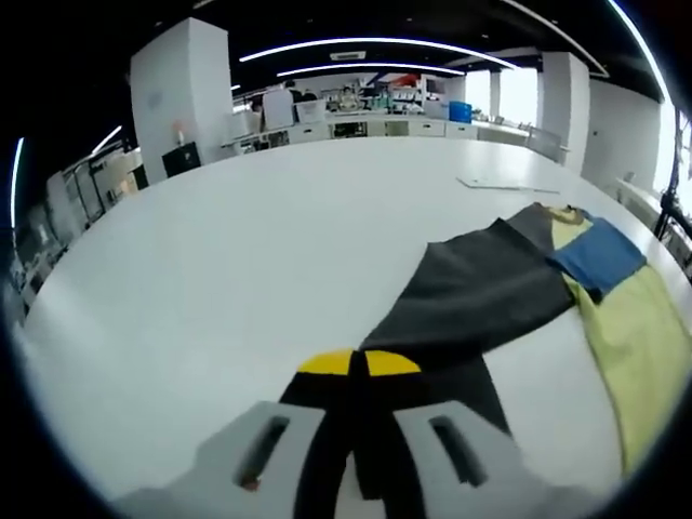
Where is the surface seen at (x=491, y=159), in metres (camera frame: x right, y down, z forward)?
(0.409, -0.286, 0.559)

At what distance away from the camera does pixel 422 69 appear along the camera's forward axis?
484.5cm

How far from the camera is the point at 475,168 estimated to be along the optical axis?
18.30 inches

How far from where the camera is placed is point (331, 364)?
9.1cm

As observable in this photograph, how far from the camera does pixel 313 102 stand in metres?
1.798

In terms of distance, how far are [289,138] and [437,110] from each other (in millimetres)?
1816

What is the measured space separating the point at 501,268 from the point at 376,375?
173mm

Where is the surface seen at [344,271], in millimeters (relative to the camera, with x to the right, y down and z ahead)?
(-11, 16, 205)

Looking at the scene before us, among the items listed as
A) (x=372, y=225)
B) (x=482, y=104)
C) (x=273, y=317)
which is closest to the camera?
(x=273, y=317)

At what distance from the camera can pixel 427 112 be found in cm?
245.9

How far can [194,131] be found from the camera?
1.610m

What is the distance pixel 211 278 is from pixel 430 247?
23.3 centimetres

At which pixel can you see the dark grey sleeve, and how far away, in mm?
(476, 292), 167 mm

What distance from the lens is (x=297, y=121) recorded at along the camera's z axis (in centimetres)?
194.2

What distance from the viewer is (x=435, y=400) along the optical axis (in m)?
0.061

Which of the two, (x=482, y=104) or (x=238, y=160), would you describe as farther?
(x=482, y=104)

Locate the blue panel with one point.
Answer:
(597, 255)

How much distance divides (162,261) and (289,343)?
25.3 centimetres

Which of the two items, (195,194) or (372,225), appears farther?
(195,194)
